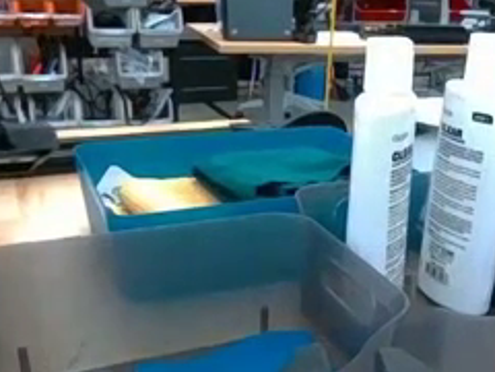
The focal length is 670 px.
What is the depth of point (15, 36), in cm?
218.3
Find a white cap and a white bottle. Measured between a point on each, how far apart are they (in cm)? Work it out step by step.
White cap: at (388, 63), depth ≈ 36.5 cm
White bottle: at (485, 110), depth ≈ 40.6 cm
Gap in the image plane ≈ 6.7 cm
Depth gap = 40.6 - 36.5 = 4.1 cm
Distance = √(gap in the image plane² + depth gap²) = √(6.7² + 4.1²) = 7.9 cm
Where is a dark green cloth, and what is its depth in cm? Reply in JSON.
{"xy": [250, 174], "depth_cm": 56.0}
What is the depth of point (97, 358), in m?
0.387
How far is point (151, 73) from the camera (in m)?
2.295
